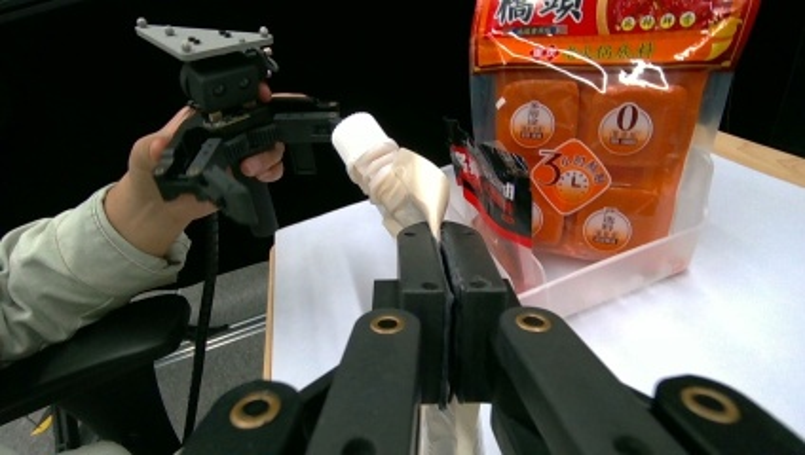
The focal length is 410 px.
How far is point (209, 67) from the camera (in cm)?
27.4
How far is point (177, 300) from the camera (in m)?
0.435
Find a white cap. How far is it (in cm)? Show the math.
Pixel: (359, 135)
Endpoints: (334, 146), (380, 129)
Size in the image = sqrt((380 - 334)**2 + (146 - 129)**2) = 49 px
Real size ~ 1.9 cm
Distance = focal length * real size / size in the image = 410 * 1.9 / 49 = 15.9 cm
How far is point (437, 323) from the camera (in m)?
0.077
